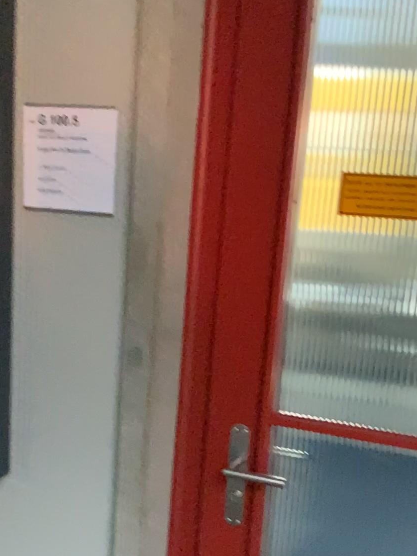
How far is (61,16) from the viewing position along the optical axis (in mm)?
1639

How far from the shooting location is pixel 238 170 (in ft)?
5.38

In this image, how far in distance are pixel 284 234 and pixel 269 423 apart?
0.39 meters

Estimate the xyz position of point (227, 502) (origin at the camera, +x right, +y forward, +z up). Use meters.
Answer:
(0.04, 1.71, -0.49)

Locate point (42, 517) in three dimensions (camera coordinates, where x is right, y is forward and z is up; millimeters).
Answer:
(-383, 1796, -554)

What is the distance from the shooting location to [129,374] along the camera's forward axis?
1670 mm

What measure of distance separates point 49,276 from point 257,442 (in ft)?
1.86

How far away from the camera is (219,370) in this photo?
1.70m

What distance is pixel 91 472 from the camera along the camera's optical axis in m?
1.74

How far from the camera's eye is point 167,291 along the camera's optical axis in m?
1.63

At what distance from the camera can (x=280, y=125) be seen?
158cm

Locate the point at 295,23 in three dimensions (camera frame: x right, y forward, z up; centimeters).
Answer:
(16, 155, 47)

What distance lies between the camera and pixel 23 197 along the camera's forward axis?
5.59 feet

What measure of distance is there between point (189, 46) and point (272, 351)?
0.62 metres

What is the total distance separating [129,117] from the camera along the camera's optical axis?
1609mm
